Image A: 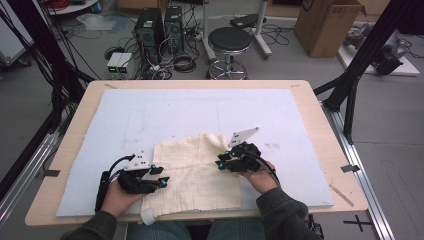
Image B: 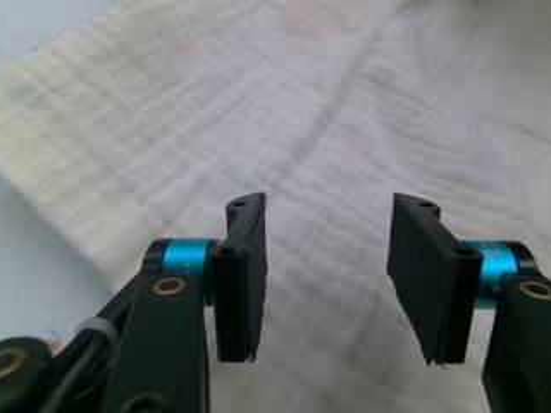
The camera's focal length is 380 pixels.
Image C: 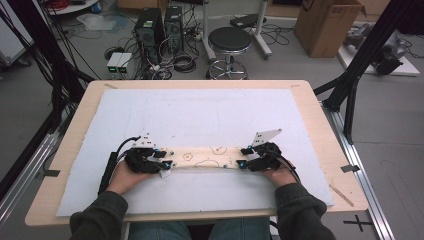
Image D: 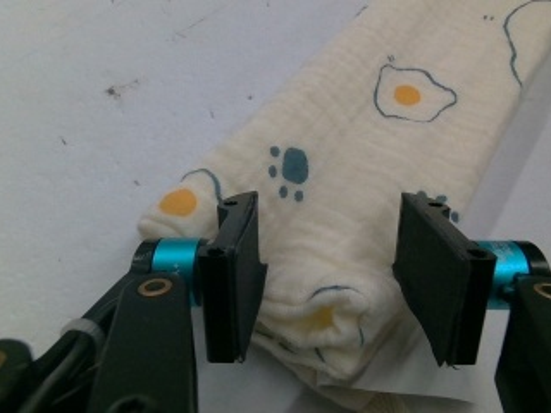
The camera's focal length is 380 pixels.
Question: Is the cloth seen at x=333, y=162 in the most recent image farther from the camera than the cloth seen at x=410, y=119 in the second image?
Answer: no

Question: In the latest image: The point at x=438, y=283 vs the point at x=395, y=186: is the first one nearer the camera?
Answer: yes

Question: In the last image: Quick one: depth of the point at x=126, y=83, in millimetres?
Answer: 148 millimeters

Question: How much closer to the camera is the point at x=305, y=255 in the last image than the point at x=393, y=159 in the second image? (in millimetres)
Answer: 49 millimeters

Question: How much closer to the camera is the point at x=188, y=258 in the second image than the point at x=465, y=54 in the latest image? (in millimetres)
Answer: 82 millimeters

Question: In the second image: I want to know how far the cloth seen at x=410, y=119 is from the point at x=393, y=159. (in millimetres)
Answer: 25 millimeters

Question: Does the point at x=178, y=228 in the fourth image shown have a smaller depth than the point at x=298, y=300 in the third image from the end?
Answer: yes

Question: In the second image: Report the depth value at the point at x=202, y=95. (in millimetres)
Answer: 161 millimeters

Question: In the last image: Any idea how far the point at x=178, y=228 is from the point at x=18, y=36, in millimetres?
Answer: 127 millimeters

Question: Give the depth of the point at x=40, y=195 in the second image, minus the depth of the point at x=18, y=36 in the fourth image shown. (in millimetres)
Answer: -25 millimeters

